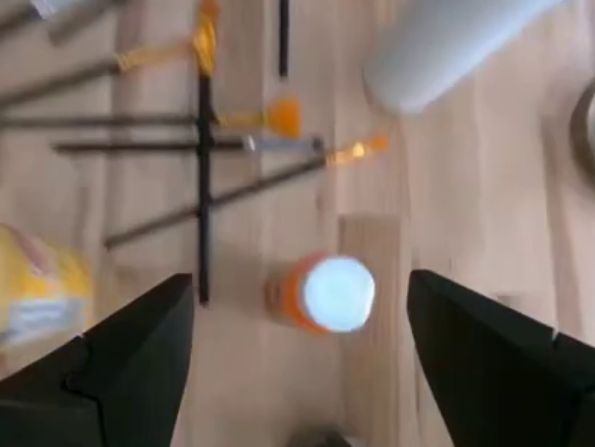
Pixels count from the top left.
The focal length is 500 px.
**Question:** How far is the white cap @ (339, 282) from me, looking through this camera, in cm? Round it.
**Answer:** 18

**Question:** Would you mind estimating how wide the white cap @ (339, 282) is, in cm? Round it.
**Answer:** 3

